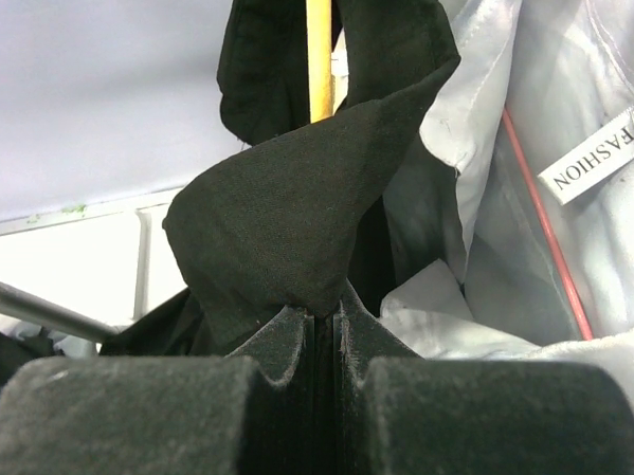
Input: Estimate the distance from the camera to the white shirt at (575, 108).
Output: Approx. 16.5 cm
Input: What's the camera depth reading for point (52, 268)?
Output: Approx. 61.2 cm
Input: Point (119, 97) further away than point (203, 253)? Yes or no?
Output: Yes
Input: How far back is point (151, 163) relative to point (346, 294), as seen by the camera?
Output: Approx. 49.0 cm
